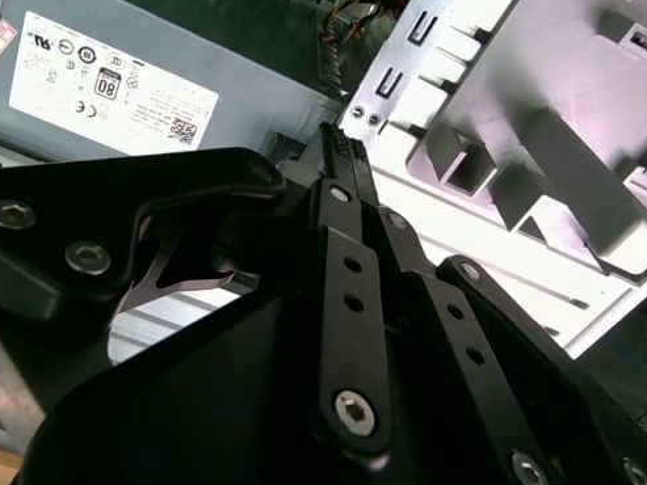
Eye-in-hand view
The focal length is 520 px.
If the camera pans steadily, which direction, left or right, makes the grey power supply box seen at (126, 43) drop out of view soonest? Answer in JSON.
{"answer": "right"}
Hooking the white label seen at (76, 83) and towing it rightward across the picture would take it which way, toward the centre or away from the centre? Answer in JSON.
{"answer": "toward the centre"}
